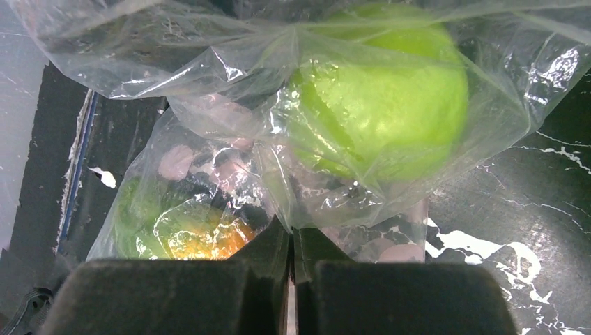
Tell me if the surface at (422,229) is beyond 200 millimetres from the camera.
no

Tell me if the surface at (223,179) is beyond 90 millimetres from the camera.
yes

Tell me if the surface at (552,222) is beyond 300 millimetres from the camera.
no

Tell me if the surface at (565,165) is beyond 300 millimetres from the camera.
no

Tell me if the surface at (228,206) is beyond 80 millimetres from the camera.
yes

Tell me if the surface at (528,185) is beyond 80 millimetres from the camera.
yes

